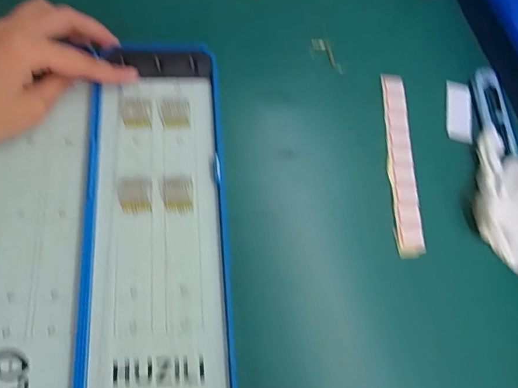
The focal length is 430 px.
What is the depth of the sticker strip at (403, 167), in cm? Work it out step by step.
Edges: (389, 76), (412, 258)
Real size ≈ 13.6 cm
Size in pixels = √((412 − 389)² + (258 − 76)²) = 183 px
Distance = focal length × real size ÷ size in pixels = 430 × 13.6 ÷ 183 = 32.0 cm
